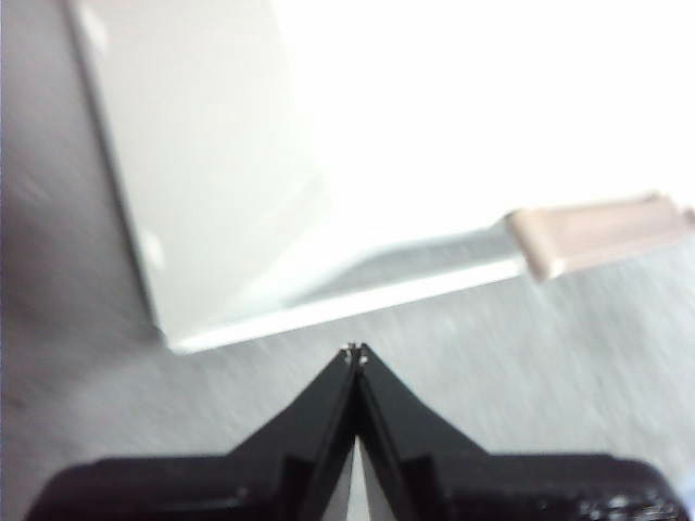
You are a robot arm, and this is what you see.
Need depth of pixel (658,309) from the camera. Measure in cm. It's roughly 60.5 cm from the lens.
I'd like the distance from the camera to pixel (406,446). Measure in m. Roughly 0.080 m from the viewpoint.
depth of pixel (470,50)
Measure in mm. The depth is 162 mm.
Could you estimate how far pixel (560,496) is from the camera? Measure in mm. It's 51 mm away.
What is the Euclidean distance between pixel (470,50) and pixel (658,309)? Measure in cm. Roughly 56.8 cm in a straight line.
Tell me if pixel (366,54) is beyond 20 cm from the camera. no
